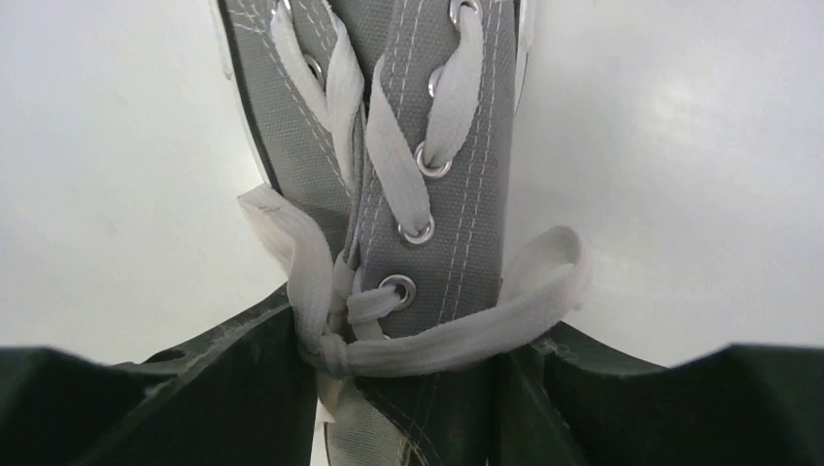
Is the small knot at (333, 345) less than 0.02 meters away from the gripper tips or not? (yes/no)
No.

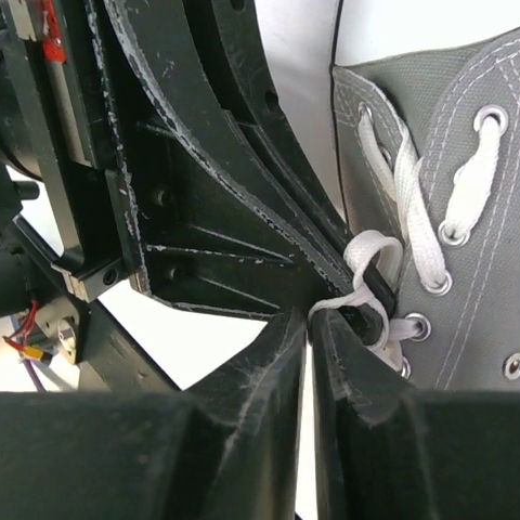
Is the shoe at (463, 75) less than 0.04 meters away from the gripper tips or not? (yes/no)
No.

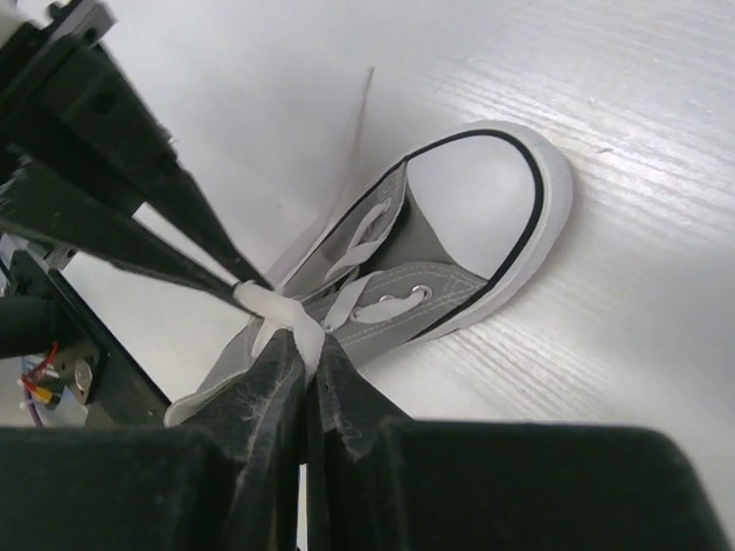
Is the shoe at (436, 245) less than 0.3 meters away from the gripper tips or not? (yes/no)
Yes.

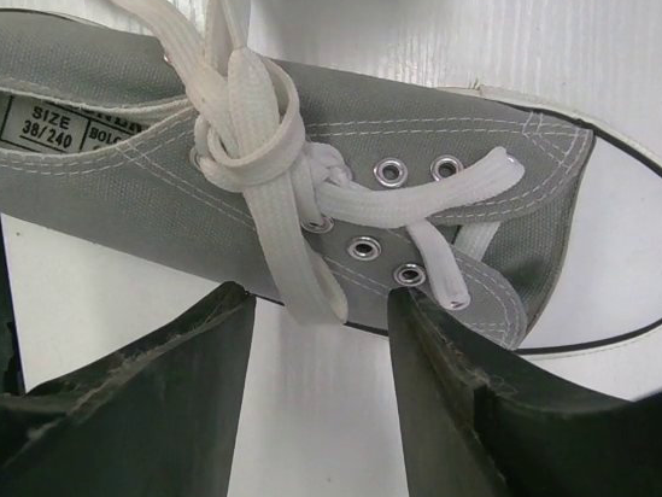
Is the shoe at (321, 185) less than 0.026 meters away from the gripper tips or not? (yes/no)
No.

